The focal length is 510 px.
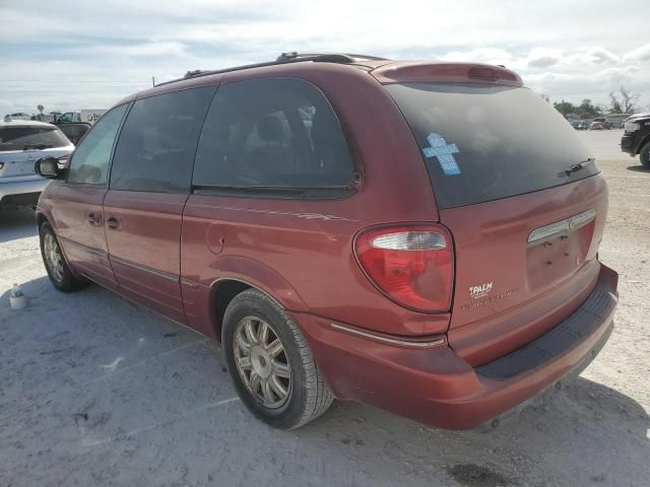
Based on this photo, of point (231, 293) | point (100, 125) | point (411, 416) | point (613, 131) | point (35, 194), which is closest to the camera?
point (411, 416)

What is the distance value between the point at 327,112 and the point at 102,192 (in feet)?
7.25

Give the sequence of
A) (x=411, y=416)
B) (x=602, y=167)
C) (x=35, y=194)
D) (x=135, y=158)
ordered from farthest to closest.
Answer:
(x=602, y=167) > (x=35, y=194) > (x=135, y=158) > (x=411, y=416)

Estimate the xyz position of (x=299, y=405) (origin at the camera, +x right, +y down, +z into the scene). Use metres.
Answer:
(-0.13, 0.79, 2.50)

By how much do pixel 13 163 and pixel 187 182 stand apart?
20.3 feet

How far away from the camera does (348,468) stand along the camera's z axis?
96.0 inches

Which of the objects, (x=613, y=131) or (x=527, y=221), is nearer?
(x=527, y=221)

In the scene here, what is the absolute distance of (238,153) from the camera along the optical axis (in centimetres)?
268

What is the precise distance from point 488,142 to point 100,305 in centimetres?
373

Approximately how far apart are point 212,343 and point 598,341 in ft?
8.28

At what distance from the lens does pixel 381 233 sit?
1.97m

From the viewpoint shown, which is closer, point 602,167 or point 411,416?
point 411,416

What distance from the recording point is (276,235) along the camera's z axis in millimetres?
2328

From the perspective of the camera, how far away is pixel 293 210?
2.28 metres

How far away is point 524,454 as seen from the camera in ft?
8.17

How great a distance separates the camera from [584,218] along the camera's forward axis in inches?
100

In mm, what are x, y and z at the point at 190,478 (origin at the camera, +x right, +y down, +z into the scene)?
(-628, 1097, 2393)

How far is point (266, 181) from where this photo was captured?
2480 millimetres

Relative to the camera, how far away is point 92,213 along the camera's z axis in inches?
151

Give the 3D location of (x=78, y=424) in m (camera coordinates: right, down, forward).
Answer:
(-1.36, 1.00, 2.83)

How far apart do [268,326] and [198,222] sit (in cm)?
69

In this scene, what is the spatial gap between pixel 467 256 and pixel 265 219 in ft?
3.06
